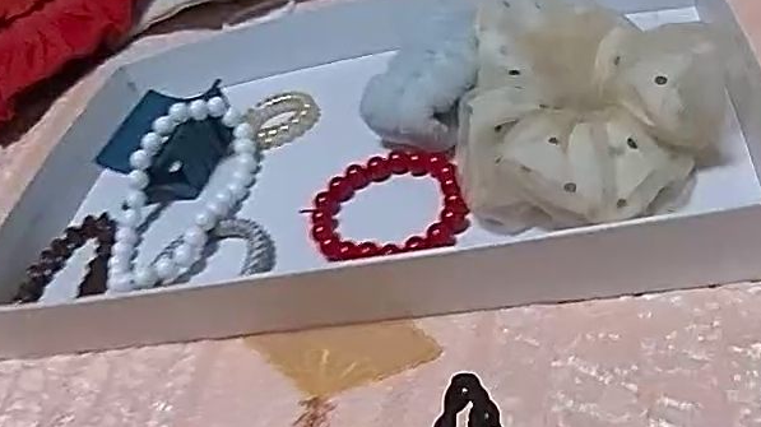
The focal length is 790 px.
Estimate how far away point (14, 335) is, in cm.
29.6
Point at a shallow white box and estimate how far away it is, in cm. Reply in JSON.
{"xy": [741, 219], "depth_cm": 22.7}
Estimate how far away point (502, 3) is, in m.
0.306
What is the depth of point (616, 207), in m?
0.257
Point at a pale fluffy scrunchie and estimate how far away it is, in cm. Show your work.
Position in the image: (592, 115)
Edge pixels: (468, 100), (719, 138)
Size in the image = sqrt((719 - 468)**2 + (138 - 100)**2) = 254 px
Actual size ~ 9.2 cm
Distance from the camera = focal length * actual size / size in the image = 790 * 9.2 / 254 = 28.6 cm
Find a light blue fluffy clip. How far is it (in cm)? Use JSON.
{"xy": [414, 98], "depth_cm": 30.8}
